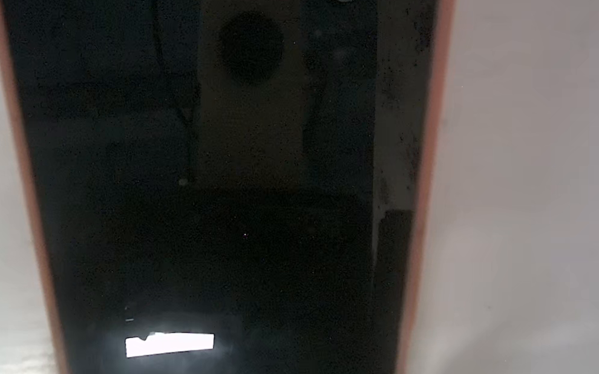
When point (155, 255) and point (504, 324) are compared by distance to the camera, the closer is point (155, 255).
Measured from the camera, point (71, 160) is seven centimetres away.
Point (284, 241) is at a depth of eight centimetres.
Along the camera's viewing axis, point (43, 309) is nine centimetres out.
The distance from the camera to point (28, 46) is seven centimetres.
Going straight from point (28, 46) to point (155, 255) covers four centimetres.
Along the camera's viewing axis, point (571, 25) is eight centimetres out.
